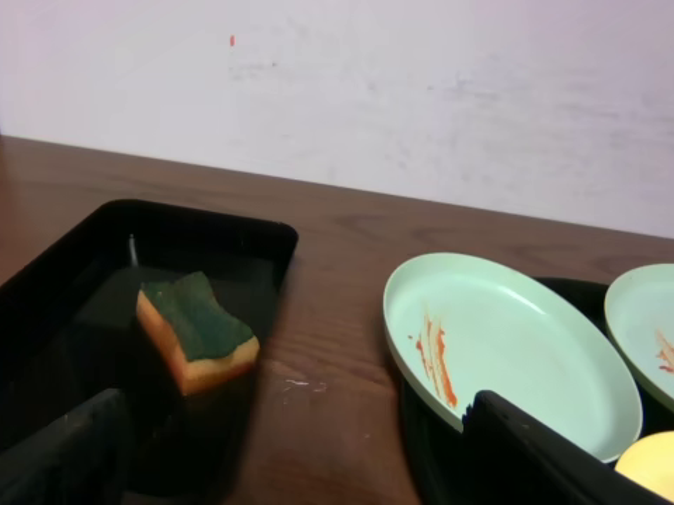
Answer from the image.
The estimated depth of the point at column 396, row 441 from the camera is 28.8 centimetres.
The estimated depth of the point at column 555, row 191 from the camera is 59.7 centimetres.
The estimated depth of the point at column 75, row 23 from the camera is 52.4 centimetres.
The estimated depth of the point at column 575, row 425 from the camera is 30.5 centimetres.
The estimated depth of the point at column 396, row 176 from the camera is 60.1 centimetres.
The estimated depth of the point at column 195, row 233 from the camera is 41.6 centimetres.
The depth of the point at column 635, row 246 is 57.9 centimetres.
